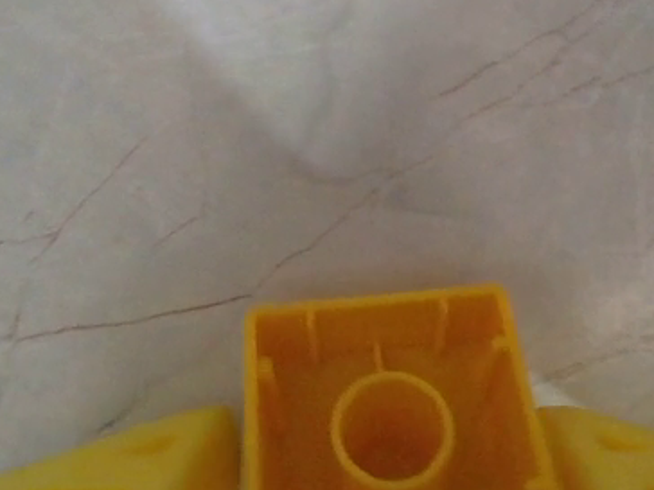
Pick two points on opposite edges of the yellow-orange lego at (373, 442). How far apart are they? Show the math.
Real size ≈ 3.1 cm
Endpoints: (244, 447), (540, 437)
Size in pixels = √((540 − 244)² + (447 − 437)²) = 296 px
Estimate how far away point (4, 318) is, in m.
0.089
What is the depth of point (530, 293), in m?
0.096
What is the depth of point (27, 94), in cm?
8.6
